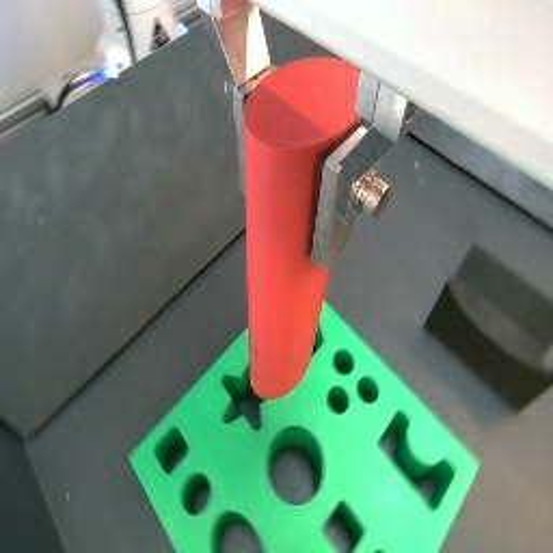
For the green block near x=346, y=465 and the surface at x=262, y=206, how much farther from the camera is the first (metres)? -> About 0.178 m
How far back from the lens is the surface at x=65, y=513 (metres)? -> About 0.346 m
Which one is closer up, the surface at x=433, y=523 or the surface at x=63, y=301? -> The surface at x=433, y=523
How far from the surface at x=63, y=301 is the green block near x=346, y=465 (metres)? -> About 0.331 m
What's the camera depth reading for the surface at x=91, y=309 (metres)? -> About 0.398 m
